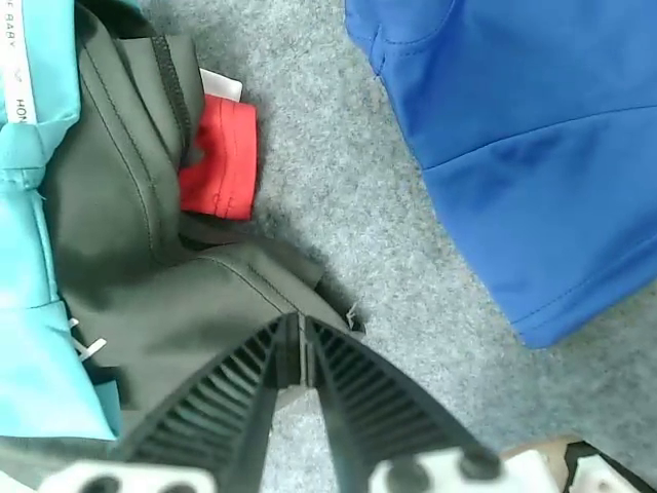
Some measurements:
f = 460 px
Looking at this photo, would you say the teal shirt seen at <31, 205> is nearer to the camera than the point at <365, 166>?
Yes.

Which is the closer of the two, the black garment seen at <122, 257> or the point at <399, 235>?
The black garment seen at <122, 257>.

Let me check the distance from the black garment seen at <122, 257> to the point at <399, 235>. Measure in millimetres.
Approx. 130 millimeters.

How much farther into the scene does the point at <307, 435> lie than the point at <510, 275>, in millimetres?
Approx. 37 millimeters.

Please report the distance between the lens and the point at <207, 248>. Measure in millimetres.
Approx. 234 millimeters.

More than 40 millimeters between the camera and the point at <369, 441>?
Yes.

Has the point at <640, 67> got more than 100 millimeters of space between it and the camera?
Yes.

